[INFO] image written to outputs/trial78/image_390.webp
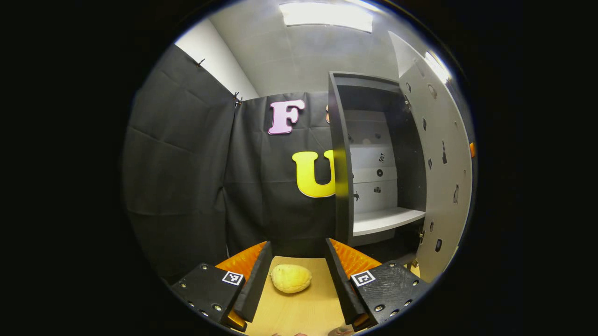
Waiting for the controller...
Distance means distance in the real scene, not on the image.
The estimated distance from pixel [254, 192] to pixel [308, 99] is 0.880 metres.
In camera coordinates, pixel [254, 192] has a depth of 0.924 metres.
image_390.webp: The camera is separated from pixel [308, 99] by 1.043 metres.
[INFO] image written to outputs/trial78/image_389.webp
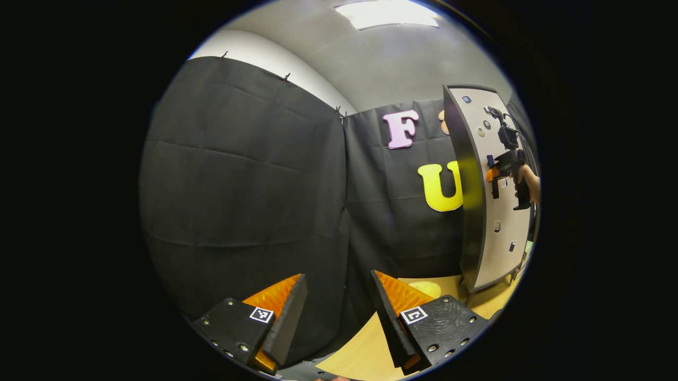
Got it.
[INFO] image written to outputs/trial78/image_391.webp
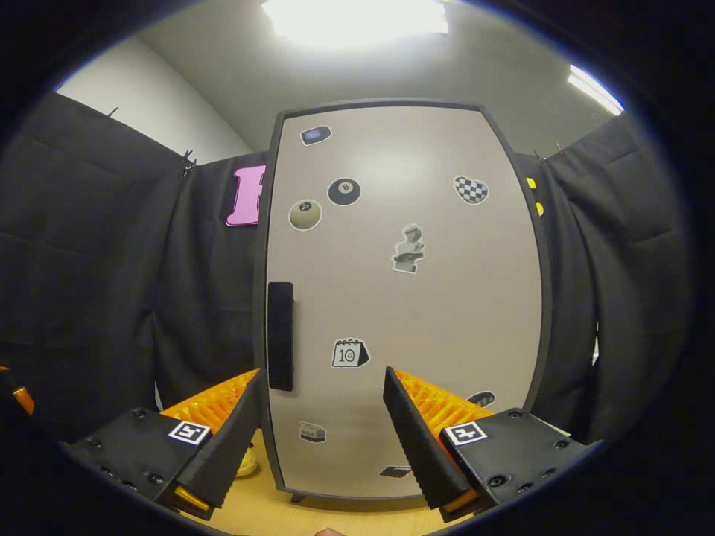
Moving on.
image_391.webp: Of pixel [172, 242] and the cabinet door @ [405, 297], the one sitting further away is pixel [172, 242].
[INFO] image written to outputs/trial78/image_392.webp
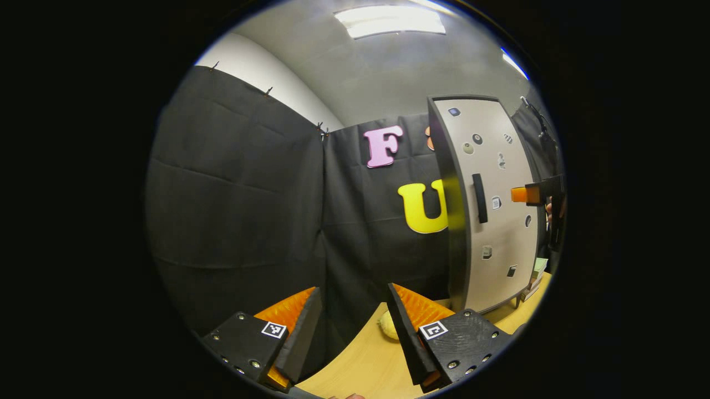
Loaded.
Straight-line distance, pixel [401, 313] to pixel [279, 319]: 0.073 metres.
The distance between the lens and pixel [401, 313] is 0.084 metres.
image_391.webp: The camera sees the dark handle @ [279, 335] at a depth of 0.247 metres.
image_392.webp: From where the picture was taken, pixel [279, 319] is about 0.076 metres away.
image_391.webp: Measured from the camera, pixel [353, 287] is 0.280 metres away.
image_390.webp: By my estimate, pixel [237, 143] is 1.030 metres from the camera.
